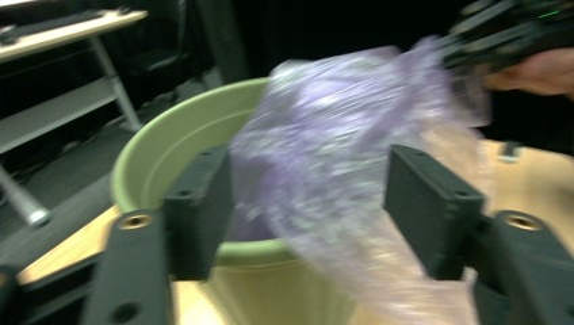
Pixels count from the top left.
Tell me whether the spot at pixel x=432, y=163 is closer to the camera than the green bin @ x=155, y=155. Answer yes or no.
yes
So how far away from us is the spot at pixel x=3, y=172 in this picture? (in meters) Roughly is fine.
1.48 meters
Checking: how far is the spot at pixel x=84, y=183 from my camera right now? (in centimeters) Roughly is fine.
160 centimeters
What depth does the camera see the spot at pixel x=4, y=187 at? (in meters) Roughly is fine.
1.48 meters
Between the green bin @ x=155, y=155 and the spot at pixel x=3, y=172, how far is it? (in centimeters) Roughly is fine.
180 centimeters
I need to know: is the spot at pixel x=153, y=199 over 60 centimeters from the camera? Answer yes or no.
no
